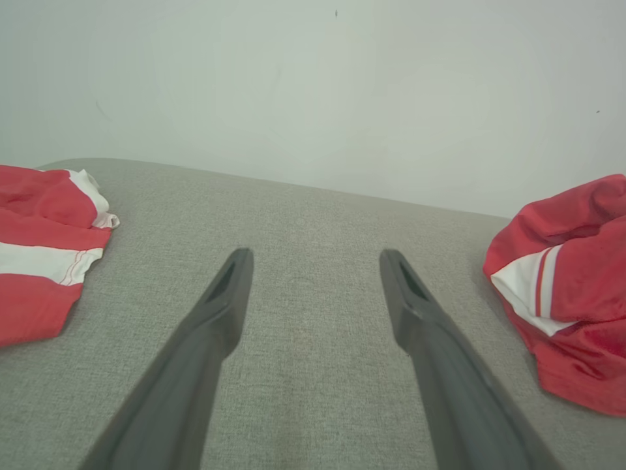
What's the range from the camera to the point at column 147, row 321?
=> Approx. 0.215 metres.
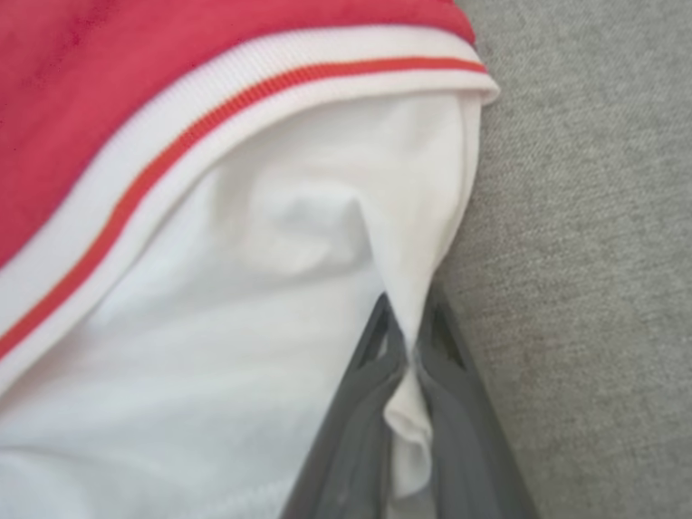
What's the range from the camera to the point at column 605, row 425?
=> Approx. 0.077 metres.
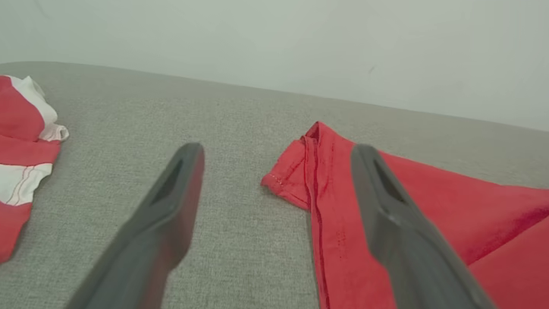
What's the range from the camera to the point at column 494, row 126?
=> Approx. 0.517 metres.
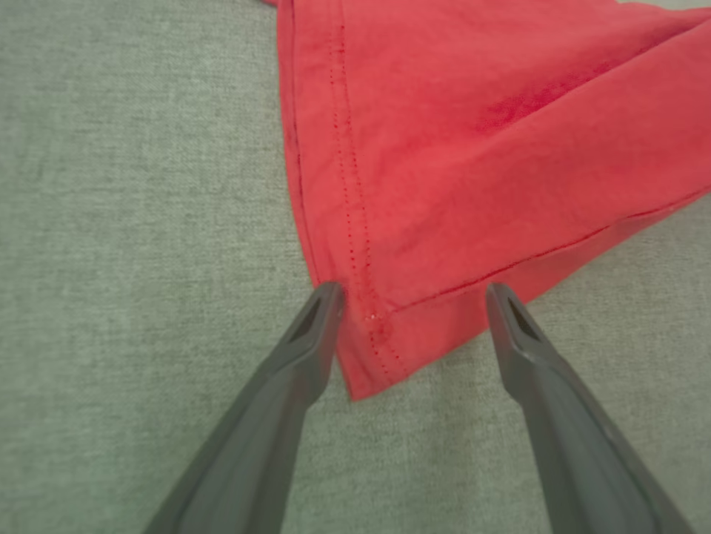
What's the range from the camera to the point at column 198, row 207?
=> Approx. 0.113 metres.
